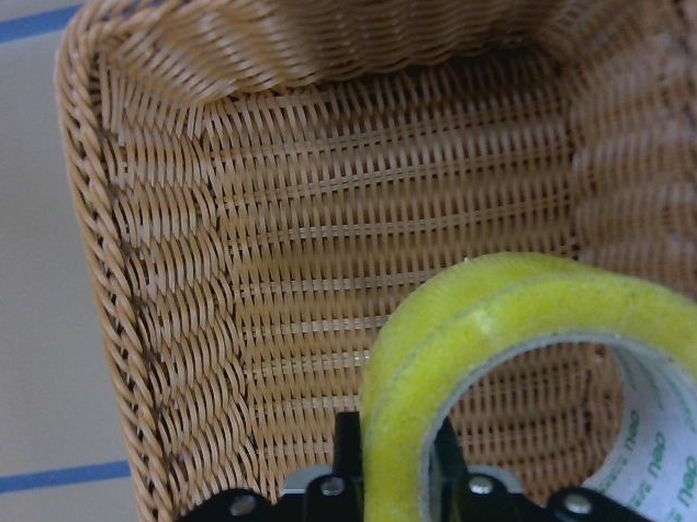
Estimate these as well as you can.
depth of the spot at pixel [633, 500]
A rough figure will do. 17 centimetres
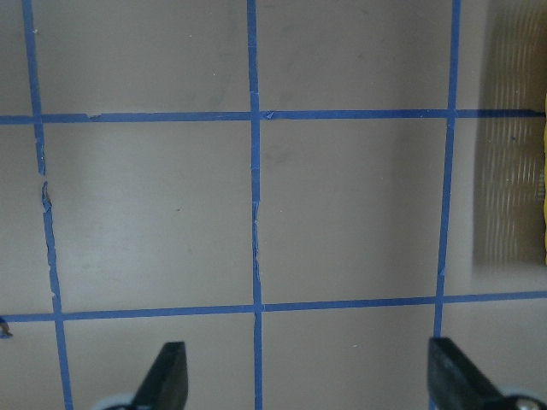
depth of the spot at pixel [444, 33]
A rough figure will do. 46 centimetres
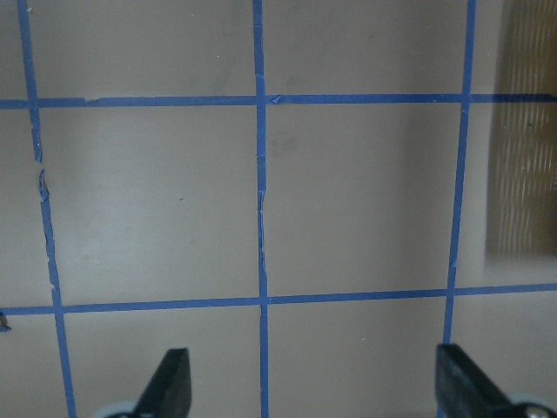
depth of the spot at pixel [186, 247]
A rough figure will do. 48 centimetres
